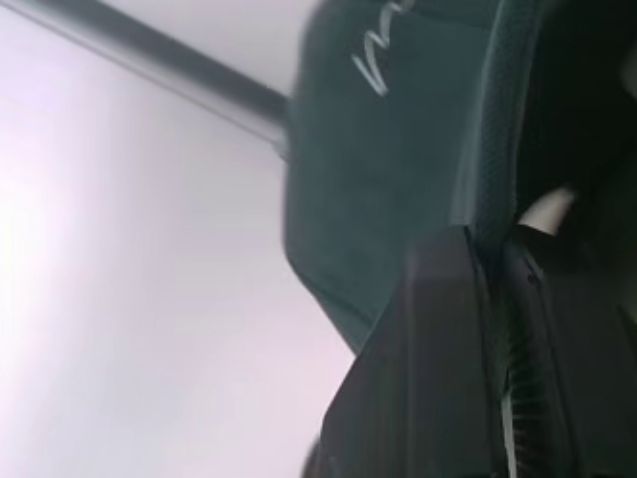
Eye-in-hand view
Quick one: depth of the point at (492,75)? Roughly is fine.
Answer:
9 centimeters
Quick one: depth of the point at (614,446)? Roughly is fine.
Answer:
6 centimeters
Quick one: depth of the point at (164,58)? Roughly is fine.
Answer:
95 centimeters
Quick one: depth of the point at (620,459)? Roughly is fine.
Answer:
6 centimeters
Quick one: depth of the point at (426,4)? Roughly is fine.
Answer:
21 centimeters
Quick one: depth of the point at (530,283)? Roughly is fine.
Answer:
8 centimeters
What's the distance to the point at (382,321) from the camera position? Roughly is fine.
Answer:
8 centimeters
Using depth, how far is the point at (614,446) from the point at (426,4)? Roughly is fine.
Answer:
18 centimeters
